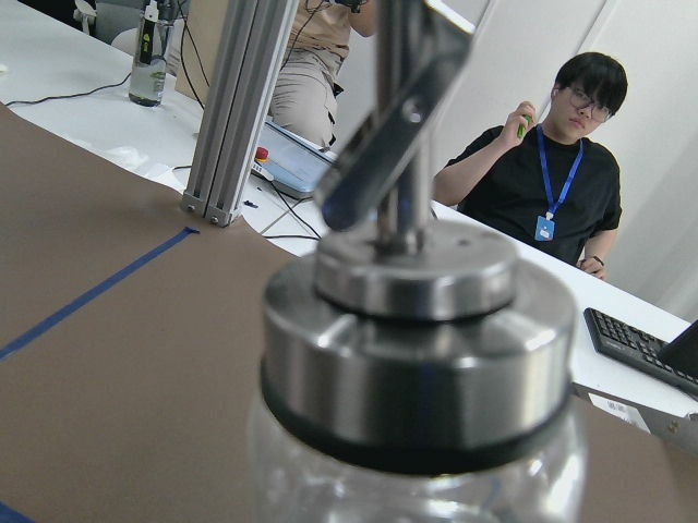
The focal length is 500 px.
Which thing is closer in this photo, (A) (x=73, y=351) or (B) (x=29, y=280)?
(A) (x=73, y=351)

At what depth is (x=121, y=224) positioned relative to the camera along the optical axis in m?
0.556

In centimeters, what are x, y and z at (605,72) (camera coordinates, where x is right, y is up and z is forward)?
(67.6, 49.6, 133.1)

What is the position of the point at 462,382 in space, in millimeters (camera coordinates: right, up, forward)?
(36, -39, 161)

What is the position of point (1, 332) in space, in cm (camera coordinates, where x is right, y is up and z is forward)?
(-27.2, -5.7, 39.1)

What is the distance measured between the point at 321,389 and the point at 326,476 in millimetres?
52

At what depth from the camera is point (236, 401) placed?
0.419 metres

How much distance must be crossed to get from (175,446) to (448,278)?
0.288m

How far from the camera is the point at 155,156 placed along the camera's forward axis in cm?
93.3

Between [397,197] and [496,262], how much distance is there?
0.042 m

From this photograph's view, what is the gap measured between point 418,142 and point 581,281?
1.148 m

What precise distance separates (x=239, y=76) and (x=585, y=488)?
1.762ft

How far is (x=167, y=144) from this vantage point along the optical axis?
99.4cm

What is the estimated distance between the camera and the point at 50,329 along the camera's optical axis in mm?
411

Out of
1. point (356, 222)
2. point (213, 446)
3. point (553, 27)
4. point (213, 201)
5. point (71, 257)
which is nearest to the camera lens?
point (356, 222)

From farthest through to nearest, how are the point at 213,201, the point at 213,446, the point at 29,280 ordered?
the point at 213,201 → the point at 29,280 → the point at 213,446

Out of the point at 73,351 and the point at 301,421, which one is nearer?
the point at 301,421

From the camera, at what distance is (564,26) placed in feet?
6.885

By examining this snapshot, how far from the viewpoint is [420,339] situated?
165 mm

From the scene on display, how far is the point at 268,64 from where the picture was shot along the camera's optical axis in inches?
20.31

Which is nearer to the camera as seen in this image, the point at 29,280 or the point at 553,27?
the point at 29,280

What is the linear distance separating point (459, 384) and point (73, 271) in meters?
0.431

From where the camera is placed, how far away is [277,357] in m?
0.182
